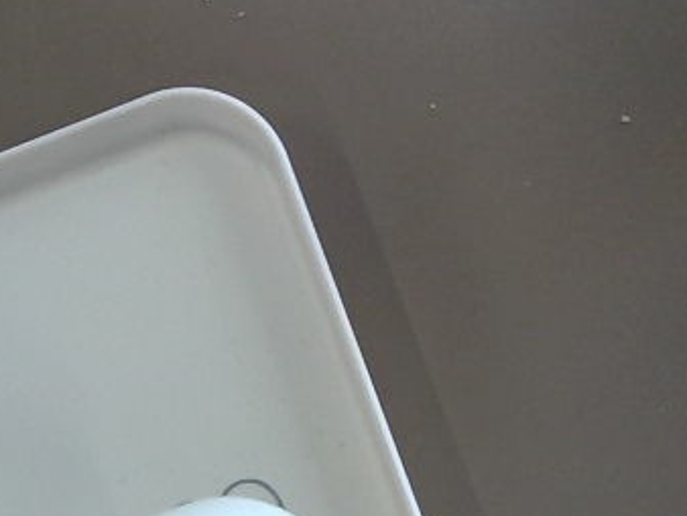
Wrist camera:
### Report the depth value at the point at column 488, row 382. [m]
0.285

### Please report the distance between the lens and the point at column 405, row 409. [m]
0.287

### How much distance separates the camera from the point at column 667, row 338 in m?
0.282

### Would you say the point at column 413, row 352 lies more than 0.12 meters from where the camera is?
yes

### Find the distance between the point at column 210, row 356 and the camera. [m]
0.292

### Along the viewing direction, how far away is the point at column 675, row 443 in m?
0.279

